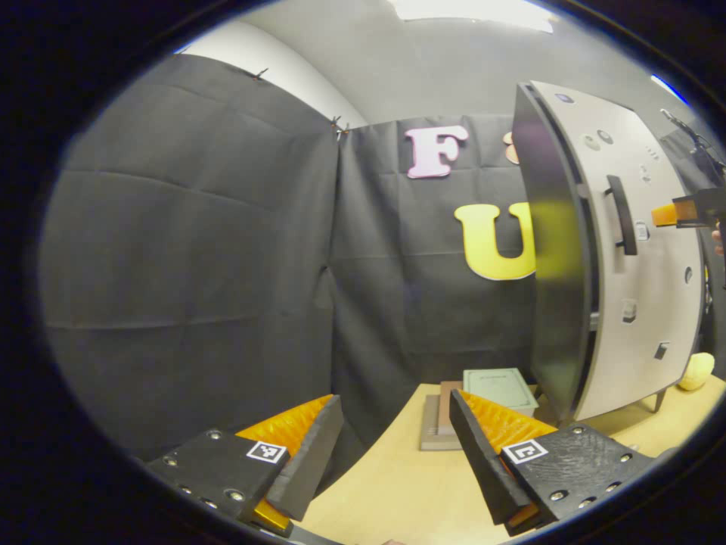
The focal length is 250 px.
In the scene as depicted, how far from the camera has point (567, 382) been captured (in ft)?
0.95

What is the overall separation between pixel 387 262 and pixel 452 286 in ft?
0.89

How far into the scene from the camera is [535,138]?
1.254 feet

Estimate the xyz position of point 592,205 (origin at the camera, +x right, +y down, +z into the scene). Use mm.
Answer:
(394, -139, 262)

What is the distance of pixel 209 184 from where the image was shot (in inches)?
22.28

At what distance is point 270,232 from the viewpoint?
2.506 feet

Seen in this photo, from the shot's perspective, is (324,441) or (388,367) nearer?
(324,441)

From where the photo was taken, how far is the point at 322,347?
0.89m

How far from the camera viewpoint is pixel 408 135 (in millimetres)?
983

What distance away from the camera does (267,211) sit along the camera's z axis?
29.82 inches

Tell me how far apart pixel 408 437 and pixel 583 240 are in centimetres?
64.6

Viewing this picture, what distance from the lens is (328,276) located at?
3.212ft

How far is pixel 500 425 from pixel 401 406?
38.87 inches

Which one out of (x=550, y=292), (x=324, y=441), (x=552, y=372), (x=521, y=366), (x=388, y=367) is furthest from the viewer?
(x=388, y=367)

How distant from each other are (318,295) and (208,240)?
0.48 meters

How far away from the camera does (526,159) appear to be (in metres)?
0.50

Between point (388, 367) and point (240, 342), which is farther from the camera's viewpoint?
point (388, 367)

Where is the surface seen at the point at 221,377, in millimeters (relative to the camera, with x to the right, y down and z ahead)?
(-414, 327, 538)

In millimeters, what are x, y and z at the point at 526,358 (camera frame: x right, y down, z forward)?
(605, 372, 703)

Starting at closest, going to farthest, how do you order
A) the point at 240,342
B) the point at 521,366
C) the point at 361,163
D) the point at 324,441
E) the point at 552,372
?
the point at 324,441 → the point at 552,372 → the point at 240,342 → the point at 521,366 → the point at 361,163

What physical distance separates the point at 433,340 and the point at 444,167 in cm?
81.1

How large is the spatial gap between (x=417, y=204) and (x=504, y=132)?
63.0cm

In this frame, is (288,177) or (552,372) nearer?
(552,372)
